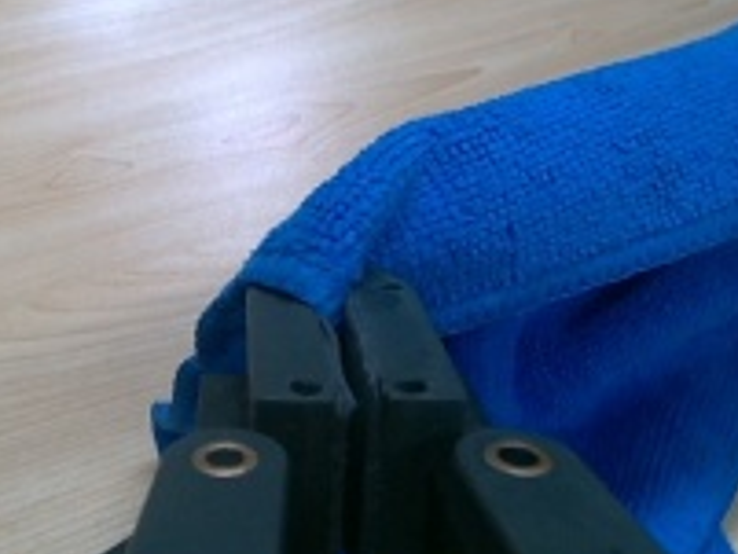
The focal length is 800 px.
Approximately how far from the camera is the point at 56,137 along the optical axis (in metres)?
0.28

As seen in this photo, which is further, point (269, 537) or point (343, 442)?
point (343, 442)

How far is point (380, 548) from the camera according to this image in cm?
7.9

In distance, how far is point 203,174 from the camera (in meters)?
0.28

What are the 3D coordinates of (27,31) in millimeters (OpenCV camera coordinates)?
(-148, -108, 328)

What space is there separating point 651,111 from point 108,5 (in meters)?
0.28

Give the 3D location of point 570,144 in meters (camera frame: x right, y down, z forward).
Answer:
(0.033, -0.022, 0.140)

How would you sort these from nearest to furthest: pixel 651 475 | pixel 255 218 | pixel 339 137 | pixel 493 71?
pixel 651 475 < pixel 255 218 < pixel 339 137 < pixel 493 71

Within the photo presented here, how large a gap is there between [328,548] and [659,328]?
0.400 feet

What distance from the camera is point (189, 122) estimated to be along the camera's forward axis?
0.30 metres

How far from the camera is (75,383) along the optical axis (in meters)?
0.21

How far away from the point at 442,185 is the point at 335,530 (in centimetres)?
6.9

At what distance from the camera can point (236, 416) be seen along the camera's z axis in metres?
0.09

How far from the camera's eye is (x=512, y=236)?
13.2cm

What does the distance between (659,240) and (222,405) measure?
0.266ft

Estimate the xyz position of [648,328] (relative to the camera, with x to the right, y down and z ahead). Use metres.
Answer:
(0.058, 0.011, 0.179)

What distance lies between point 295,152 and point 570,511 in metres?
0.25

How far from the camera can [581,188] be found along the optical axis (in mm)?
137

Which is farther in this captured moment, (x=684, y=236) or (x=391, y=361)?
(x=684, y=236)

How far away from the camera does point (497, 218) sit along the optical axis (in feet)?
0.43

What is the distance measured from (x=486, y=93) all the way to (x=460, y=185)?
236 mm

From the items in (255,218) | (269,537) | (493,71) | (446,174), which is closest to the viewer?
(269,537)

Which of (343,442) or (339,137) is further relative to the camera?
(339,137)
